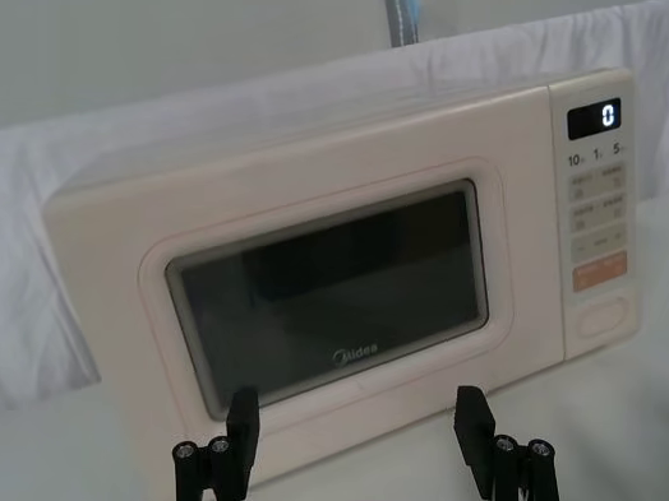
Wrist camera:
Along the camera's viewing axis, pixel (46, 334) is 61.5 centimetres out.
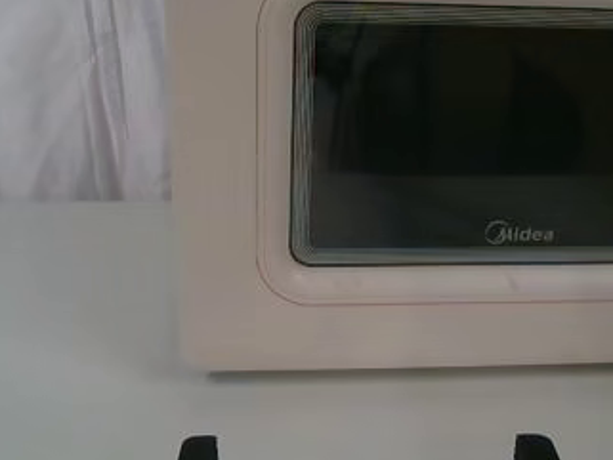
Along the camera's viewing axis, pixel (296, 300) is 36.7 centimetres out.
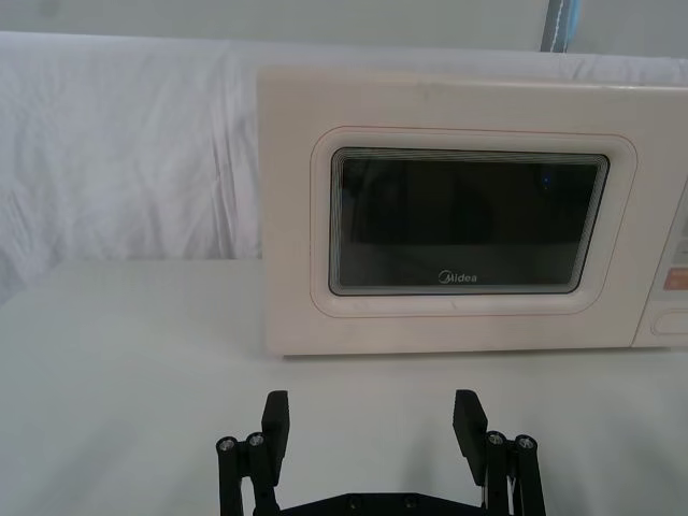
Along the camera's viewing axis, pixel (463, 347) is 39.2 centimetres out.
